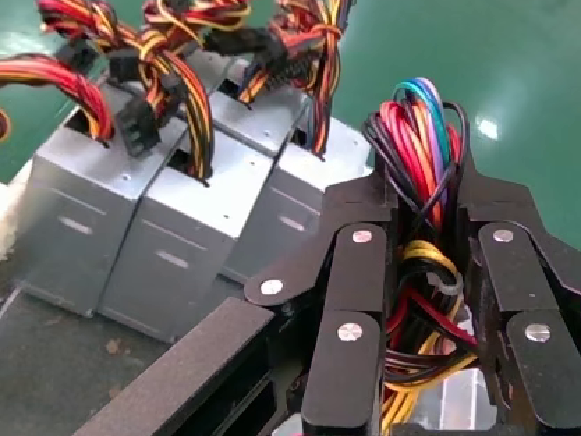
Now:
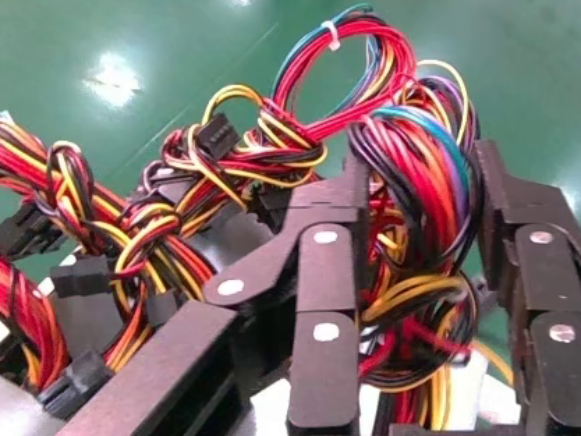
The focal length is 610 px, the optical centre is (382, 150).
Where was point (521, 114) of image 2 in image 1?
[437, 38]
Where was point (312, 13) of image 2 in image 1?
out of view
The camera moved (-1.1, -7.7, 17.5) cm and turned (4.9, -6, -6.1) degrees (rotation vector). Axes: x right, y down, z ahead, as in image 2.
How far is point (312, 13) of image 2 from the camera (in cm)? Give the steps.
In image 1: out of view, so can't triangulate
Depth ≈ 221.5 cm
